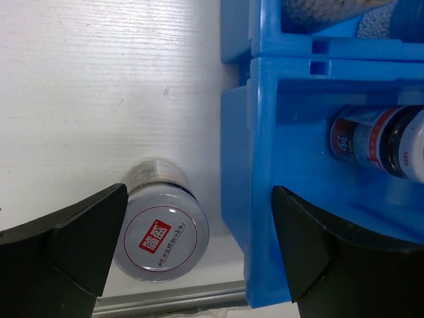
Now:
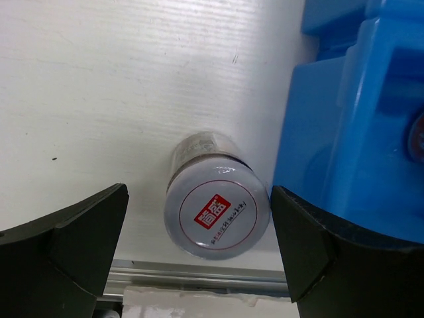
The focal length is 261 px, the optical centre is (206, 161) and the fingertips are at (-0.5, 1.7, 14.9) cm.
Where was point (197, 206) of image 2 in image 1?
[140, 233]
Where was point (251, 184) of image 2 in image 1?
[188, 206]
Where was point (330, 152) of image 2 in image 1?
[250, 169]
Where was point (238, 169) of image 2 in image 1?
[175, 194]
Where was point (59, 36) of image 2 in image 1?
out of view
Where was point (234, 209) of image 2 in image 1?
[175, 230]
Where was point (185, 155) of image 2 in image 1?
[129, 185]
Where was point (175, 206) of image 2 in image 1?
[120, 236]
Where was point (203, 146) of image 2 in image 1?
[144, 175]
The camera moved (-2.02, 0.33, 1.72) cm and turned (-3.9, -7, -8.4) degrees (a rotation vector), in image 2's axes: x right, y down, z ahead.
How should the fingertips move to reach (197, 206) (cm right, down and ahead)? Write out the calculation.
Same point in image 1: (140, 233)
Lens distortion: small
Corrected for the turn = (140, 233) rotated by (3.9, 7, 8.4) degrees = (166, 205)
Shift in x = 166 - 197 = -31 px
Pixels from centre = 166 - 206 = -40 px
Depth = (focal length × move right - pixels from centre × move ahead) / shift = (261 × (-2.02) - (-40) × 1.72) / (-31) = (-527.22 - (-68.8)) / (-31) = -458.42 / (-31) = 14.8 cm
Right of the camera = (x - centre x) × depth / focal length = (197 - 206) × 14.8 / 261 = -0.5 cm
Down from the camera = (y - centre y) × depth / focal length = (206 - 161) × 14.8 / 261 = 2.6 cm
From the fingertips = (right, down, depth) - fingertips = (-0.5, 2.6, 14.8) - (-0.5, 1.7, 14.9) = (0.0, 0.9, -0.1) cm
Between the fingers? yes
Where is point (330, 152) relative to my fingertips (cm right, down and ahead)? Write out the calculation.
Same point in image 1: (250, 169)
Lens distortion: small
Corrected for the turn = (250, 169) rotated by (3.9, 7, 8.4) degrees = (283, 160)
Shift in x = 283 - 330 = -47 px
Pixels from centre = 283 - 206 = 77 px
Depth = (focal length × move right - pixels from centre × move ahead) / shift = (261 × (-2.02) - 77 × 1.72) / (-47) = (-527.22 - 132.44) / (-47) = -659.66 / (-47) = 14.0 cm
Right of the camera = (x - centre x) × depth / focal length = (330 - 206) × 14.0 / 261 = 6.7 cm
Down from the camera = (y - centre y) × depth / focal length = (152 - 161) × 14.0 / 261 = -0.5 cm
From the fingertips = (right, down, depth) - fingertips = (6.7, -0.5, 14.0) - (-0.5, 1.7, 14.9) = (7.2, -2.2, -0.9) cm
Between the fingers? no
